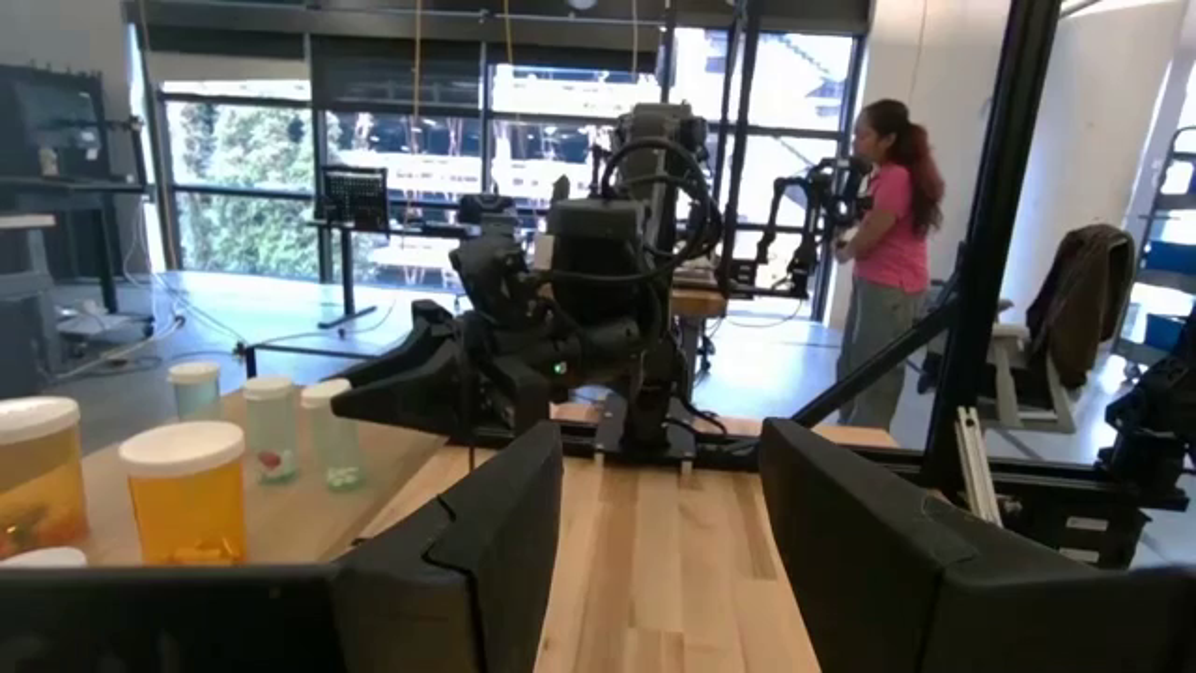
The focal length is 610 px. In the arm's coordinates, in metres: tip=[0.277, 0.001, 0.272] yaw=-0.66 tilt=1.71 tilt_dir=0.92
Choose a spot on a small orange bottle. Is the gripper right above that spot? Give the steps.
Small orange bottle: at (180, 458)
Going straight down, the gripper lands: below the picture
Offset right in the picture ≈ -0.180 m
Offset up in the picture ≈ 0.127 m
Picture right, in the arm's axes = (cos(yaw), sin(yaw)) = (cos(-0.66), sin(-0.66)) = (0.790, -0.613)
Picture up, in the arm's axes = (-sin(yaw), cos(yaw)) = (0.613, 0.790)
Move = offset right × picture right + offset up × picture up = -0.180 × (0.790, -0.613) + 0.127 × (0.613, 0.790) = (-0.064, 0.211) m
New position = tip + move = (0.277, 0.001) + (-0.064, 0.211) = (0.213, 0.212) m
Length of the move = √((-0.064)² + 0.211²) = 0.220 m
Lined up (within 0.02 m)? 0.220 ≥ 0.02, so no
